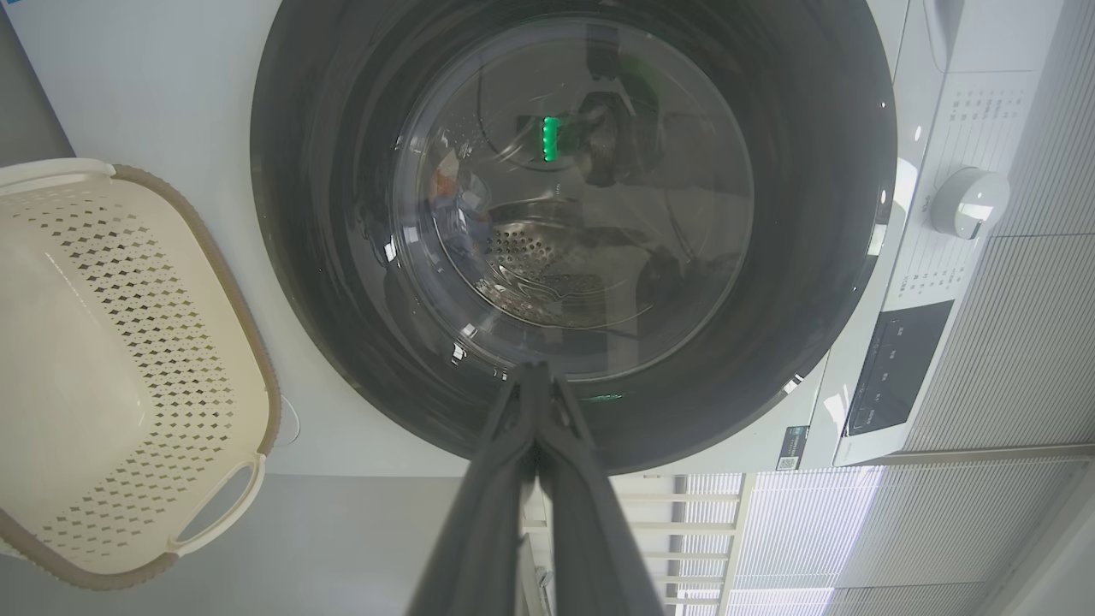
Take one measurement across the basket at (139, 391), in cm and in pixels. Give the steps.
True span ≈ 30.3 cm
Edges: (139, 171), (139, 582)
Apparent span = 582 - 171 = 411 px
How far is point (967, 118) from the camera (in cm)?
29.2
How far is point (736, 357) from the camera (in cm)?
35.2
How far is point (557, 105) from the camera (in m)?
0.311
